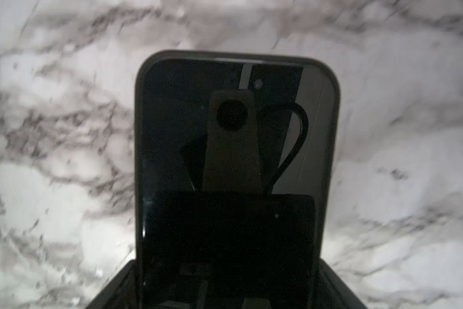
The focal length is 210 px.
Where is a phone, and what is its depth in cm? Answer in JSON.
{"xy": [226, 271], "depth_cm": 8.2}
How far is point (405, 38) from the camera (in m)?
0.12
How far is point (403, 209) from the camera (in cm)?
12.2
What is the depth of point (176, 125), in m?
0.08
